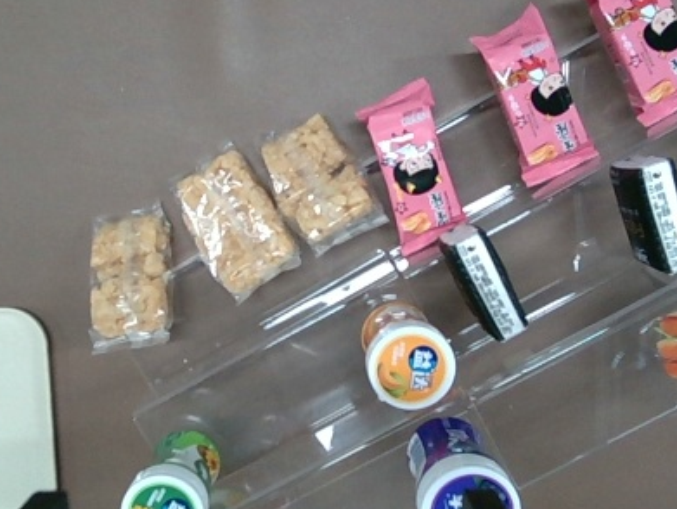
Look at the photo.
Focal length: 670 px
What is the depth value of the surface at (6, 354)?
(A) 58.2 cm (B) 103.2 cm
Answer:
A
distance the surface at (447, 373) and the surface at (269, 321)
(A) 9.8 cm (B) 20.8 cm
Answer:
B
how about the surface at (128, 309), is it farther than 100 cm from the camera
(A) Yes (B) No
Answer:
B
What's the z-distance of the surface at (447, 373) from the camera?
(A) 42.1 cm (B) 63.2 cm
Answer:
A
How far away does the surface at (269, 321) sit from the point where this was shot?
(A) 107.8 cm (B) 58.4 cm (C) 198.9 cm
Answer:
B
Give the depth of the surface at (419, 4) relative to the camera.
(A) 112.6 cm (B) 27.7 cm (C) 13.8 cm (D) 55.9 cm
Answer:
D
How far is the surface at (324, 426) from me, looking through this camera?
(A) 30.0 cm (B) 59.5 cm
Answer:
B
Estimate the distance that separates the surface at (128, 309) and the surface at (324, 426).
(A) 20.2 cm (B) 11.5 cm
Answer:
A
